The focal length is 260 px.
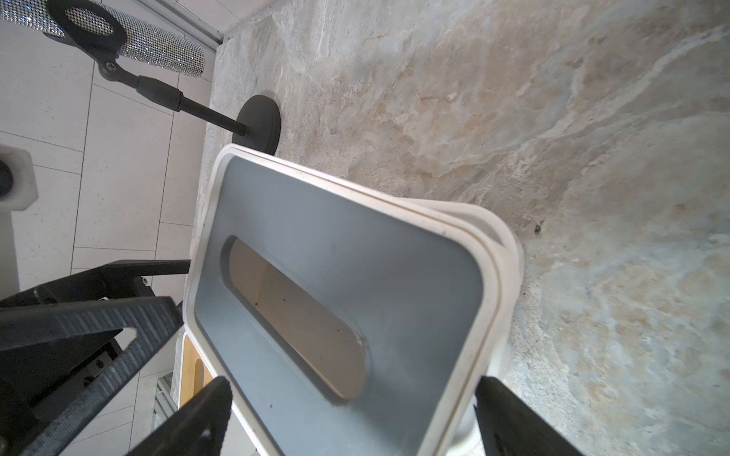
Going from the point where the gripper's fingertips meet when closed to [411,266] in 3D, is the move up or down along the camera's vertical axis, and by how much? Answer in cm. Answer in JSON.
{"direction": "up", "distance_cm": 4.2}

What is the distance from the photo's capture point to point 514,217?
7.77 inches

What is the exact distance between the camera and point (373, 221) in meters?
0.11

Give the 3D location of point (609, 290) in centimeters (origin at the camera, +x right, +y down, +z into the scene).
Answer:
(16.4, 2.9, 16.3)

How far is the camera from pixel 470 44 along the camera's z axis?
22.7 centimetres

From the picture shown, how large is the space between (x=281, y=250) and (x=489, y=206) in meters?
0.17

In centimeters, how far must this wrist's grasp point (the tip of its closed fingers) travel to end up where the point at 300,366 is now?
4.0

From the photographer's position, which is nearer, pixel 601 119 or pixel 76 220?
pixel 601 119

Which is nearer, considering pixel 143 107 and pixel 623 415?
pixel 623 415

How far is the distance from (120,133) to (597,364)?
0.74m

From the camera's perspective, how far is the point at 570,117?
7.12 inches

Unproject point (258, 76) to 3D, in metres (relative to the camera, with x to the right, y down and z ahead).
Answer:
(-0.163, -0.265, 0.439)

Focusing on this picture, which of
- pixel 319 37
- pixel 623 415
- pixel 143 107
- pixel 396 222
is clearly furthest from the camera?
pixel 143 107

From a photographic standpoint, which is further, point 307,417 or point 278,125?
point 278,125

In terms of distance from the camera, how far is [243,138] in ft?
1.38

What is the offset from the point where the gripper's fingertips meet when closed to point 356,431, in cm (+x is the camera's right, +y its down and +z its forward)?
(0.1, 2.2, 1.0)

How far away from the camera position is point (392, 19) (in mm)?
279

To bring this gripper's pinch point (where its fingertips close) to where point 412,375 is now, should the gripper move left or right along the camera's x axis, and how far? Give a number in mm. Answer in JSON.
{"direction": "right", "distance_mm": 22}

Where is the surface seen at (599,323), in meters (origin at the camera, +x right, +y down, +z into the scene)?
(0.160, 0.049, 0.165)

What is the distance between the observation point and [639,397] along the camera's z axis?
0.15 metres

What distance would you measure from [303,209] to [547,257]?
176 millimetres

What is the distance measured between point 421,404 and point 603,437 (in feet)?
0.53

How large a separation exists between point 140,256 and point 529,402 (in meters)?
0.69

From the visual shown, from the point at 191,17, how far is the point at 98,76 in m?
0.20

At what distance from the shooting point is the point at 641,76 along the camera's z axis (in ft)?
0.53

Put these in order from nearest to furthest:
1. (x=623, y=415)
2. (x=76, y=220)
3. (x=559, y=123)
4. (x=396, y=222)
(x=396, y=222), (x=623, y=415), (x=559, y=123), (x=76, y=220)

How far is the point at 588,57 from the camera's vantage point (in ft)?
0.58
